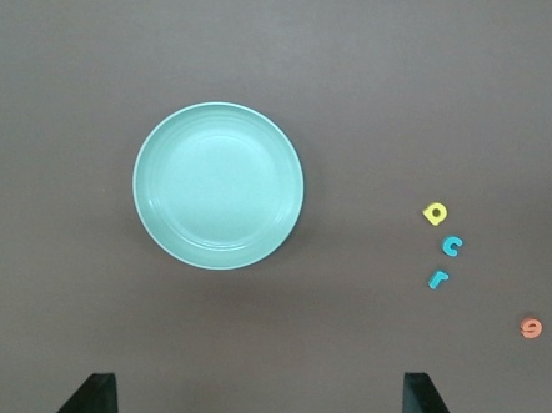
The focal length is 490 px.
1. How far off is the green plate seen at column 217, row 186 from the fingertips in each gripper direction?
left 0.080 m, up 0.042 m, forward 0.425 m
